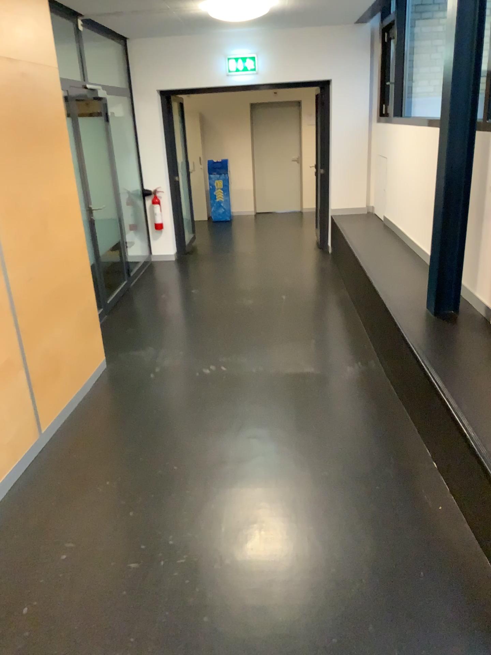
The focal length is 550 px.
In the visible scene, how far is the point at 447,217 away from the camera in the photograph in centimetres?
325

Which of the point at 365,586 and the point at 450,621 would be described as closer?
the point at 450,621

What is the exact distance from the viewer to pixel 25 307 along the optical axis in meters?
2.81

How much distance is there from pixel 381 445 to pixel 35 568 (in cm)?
171

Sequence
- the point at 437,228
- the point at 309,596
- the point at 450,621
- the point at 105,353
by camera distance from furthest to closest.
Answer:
the point at 105,353, the point at 437,228, the point at 309,596, the point at 450,621

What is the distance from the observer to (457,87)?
2.99 metres

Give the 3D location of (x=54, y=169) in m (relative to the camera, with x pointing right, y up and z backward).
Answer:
(-1.13, 0.90, -3.24)

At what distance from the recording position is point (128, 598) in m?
1.89

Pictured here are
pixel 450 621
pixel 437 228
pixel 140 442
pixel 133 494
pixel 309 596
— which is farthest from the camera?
pixel 437 228

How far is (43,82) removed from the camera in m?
3.15

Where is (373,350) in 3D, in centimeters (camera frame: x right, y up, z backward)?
(98, -23, -413)

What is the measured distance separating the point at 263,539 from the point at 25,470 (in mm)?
1299

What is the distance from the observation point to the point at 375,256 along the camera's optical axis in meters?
4.85

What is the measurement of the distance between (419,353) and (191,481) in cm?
135

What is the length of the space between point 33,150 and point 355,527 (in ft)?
8.18

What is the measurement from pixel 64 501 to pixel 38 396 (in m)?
0.66

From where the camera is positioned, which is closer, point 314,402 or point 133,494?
point 133,494

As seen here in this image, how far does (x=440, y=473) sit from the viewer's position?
7.73ft

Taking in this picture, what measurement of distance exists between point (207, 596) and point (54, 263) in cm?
208

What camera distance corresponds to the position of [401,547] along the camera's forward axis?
2.07 metres

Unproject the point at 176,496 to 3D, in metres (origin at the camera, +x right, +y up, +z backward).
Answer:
(-0.31, -0.80, -2.47)

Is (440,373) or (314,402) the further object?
(314,402)

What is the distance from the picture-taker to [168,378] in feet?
12.5
